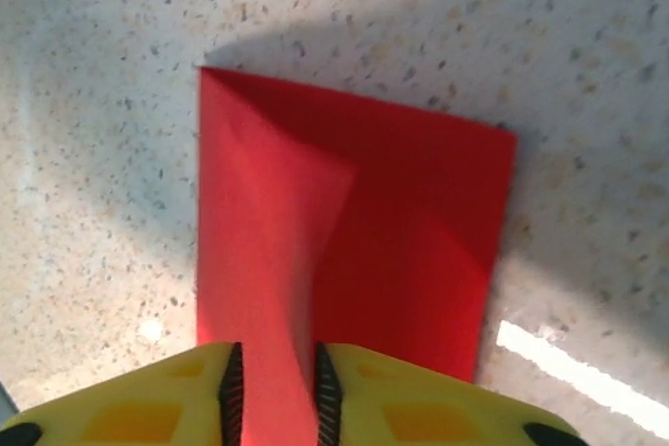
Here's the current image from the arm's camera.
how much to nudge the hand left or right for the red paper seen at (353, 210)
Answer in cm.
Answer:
right 1.8
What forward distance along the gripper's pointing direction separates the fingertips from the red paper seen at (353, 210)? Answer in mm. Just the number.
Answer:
42
